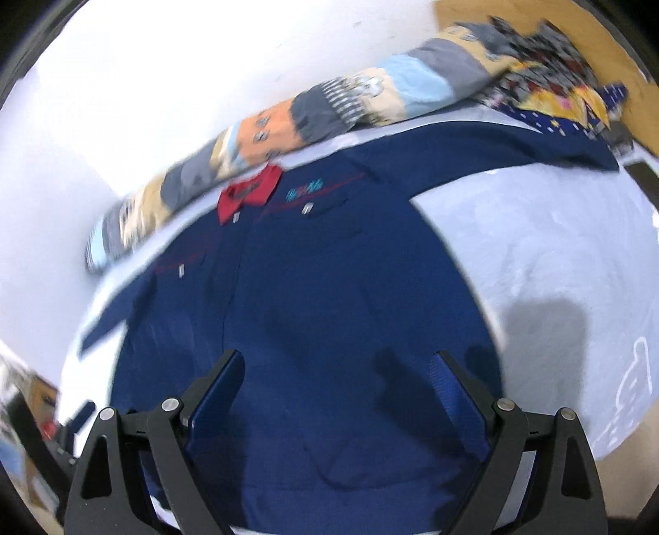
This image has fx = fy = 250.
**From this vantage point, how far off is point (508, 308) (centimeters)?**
18.8 cm

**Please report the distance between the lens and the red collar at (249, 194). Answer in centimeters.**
49.5 cm

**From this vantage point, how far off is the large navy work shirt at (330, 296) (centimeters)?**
26.1 cm

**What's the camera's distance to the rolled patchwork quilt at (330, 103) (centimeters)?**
51.8 cm

